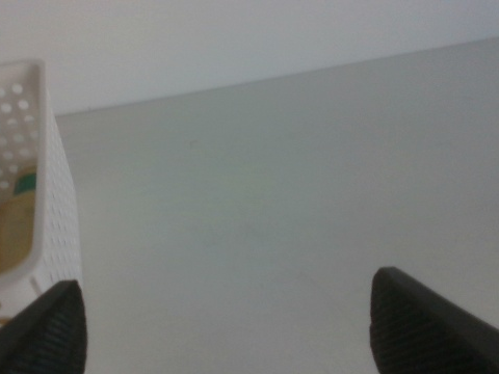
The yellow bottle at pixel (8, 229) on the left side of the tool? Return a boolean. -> true
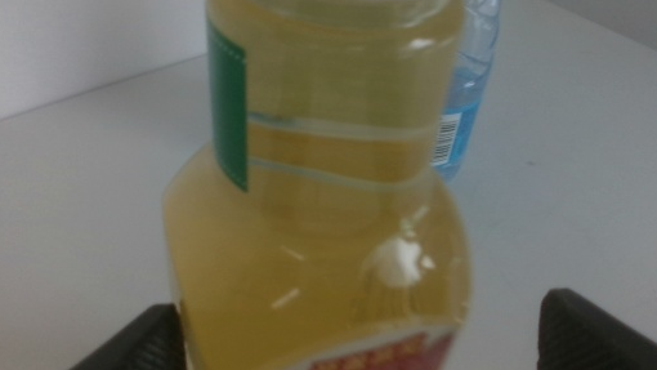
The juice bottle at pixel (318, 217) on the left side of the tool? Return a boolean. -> true
